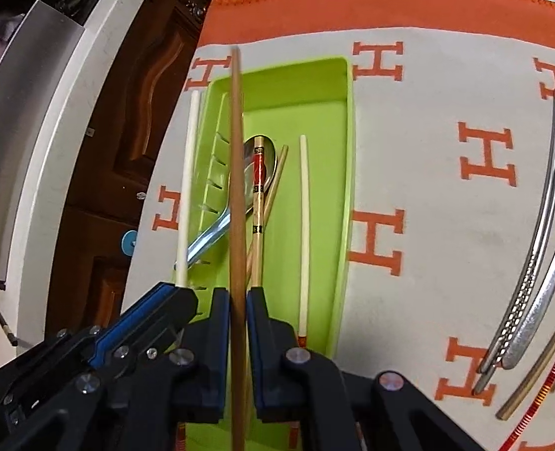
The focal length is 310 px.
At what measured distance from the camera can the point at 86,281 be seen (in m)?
0.328

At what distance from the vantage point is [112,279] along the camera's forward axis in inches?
14.56

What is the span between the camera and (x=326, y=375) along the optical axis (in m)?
0.075

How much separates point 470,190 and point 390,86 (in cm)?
10.2

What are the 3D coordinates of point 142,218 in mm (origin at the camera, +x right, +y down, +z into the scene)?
(-135, -7, 284)

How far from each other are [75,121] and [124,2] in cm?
18.1

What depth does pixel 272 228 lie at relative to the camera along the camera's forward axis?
23.2 centimetres

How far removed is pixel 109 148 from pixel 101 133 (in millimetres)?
23

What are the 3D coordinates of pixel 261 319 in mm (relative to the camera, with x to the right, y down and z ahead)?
(-5, 32, 100)

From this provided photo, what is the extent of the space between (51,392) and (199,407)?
0.101 m

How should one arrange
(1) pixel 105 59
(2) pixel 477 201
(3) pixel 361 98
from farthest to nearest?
(1) pixel 105 59, (3) pixel 361 98, (2) pixel 477 201

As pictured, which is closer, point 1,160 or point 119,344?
point 119,344

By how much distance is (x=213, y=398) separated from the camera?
6.5 cm

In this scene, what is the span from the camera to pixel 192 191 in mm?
217

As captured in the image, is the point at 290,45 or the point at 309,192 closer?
the point at 309,192

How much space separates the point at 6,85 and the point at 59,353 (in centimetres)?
32.1

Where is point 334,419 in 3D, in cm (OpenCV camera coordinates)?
(1.4, 4.3, 5.8)

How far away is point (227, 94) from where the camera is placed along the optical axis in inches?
9.56

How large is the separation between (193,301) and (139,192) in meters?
0.302

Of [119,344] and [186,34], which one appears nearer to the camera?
[119,344]

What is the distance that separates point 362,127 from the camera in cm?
22.1

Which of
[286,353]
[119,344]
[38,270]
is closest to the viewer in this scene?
[286,353]

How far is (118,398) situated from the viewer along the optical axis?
62 mm
